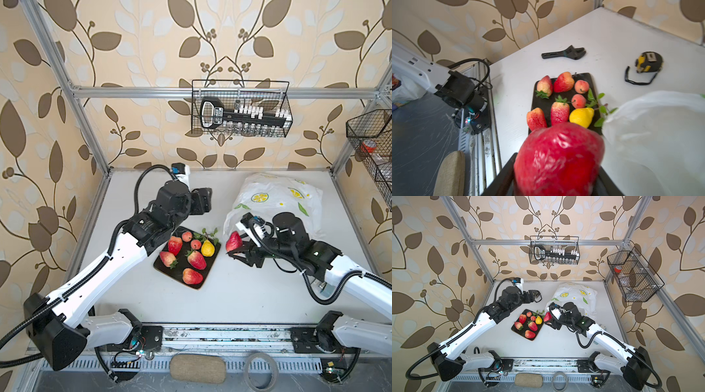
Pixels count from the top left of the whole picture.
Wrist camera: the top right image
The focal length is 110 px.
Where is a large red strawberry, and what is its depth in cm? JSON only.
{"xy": [559, 157], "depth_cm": 6.0}
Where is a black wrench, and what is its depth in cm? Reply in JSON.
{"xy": [565, 53], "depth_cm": 47.2}
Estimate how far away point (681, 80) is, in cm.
31.0
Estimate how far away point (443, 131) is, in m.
0.410
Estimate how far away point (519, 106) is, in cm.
39.4
